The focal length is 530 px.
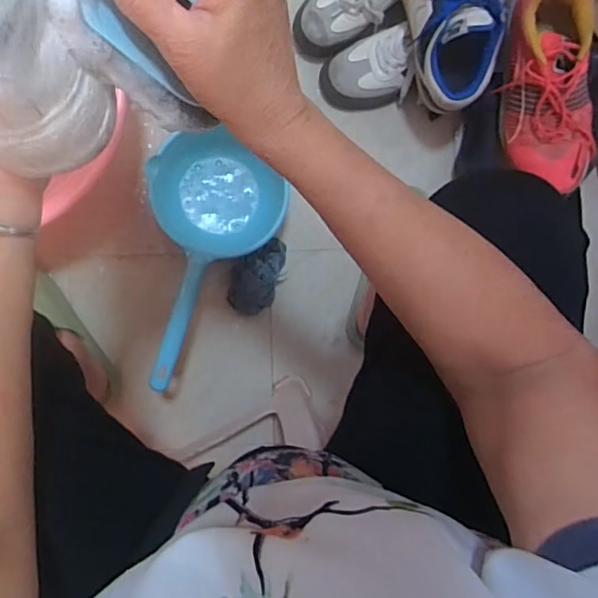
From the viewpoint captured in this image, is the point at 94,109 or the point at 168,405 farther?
the point at 168,405

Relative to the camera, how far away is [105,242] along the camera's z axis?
77.4 centimetres

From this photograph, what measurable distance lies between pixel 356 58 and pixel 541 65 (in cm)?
24.3

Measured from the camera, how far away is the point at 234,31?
0.776 feet

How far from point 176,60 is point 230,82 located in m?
0.03

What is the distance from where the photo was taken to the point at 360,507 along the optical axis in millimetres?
294

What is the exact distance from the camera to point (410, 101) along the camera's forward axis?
814 mm

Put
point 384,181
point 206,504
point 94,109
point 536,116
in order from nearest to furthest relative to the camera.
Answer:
point 94,109 → point 384,181 → point 206,504 → point 536,116

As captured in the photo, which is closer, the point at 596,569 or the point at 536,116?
the point at 596,569

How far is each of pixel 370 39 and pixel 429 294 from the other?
58.2cm

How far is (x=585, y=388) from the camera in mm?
295

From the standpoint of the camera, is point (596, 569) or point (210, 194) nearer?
point (596, 569)

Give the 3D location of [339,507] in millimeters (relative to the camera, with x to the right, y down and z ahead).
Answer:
(21, 114, 298)

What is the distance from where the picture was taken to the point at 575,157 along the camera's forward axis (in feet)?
2.38

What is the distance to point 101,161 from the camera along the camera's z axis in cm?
61.7

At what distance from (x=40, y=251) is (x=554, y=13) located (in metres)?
0.79

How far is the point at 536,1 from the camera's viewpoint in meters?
0.65

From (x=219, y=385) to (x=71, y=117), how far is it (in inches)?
24.70

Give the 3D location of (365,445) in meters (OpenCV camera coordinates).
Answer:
(0.056, 0.127, 0.477)

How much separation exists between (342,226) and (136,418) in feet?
1.98

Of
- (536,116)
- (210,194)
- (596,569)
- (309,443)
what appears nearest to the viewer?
(596,569)

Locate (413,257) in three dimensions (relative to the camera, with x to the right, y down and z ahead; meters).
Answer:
(0.062, -0.024, 0.297)

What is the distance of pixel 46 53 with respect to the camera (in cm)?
22.1
